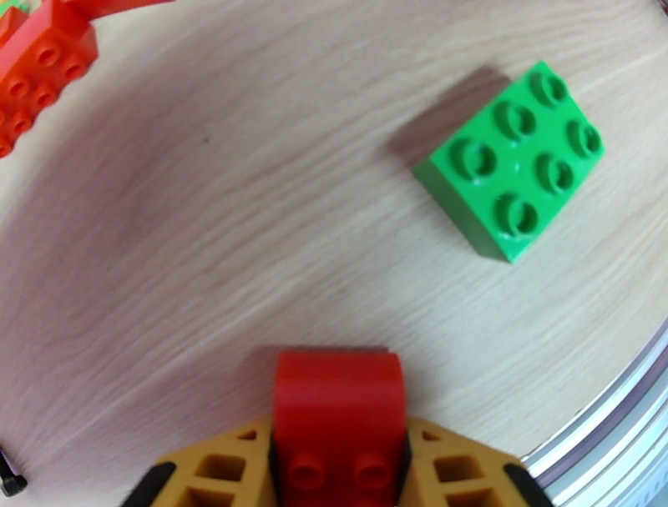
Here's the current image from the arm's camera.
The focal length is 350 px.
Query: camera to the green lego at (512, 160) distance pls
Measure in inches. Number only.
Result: 2.8
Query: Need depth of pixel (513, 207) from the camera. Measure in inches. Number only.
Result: 2.7
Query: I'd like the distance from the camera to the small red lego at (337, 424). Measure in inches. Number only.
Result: 2.9
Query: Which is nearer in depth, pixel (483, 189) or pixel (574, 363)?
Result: pixel (483, 189)
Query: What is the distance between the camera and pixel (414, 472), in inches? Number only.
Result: 2.5
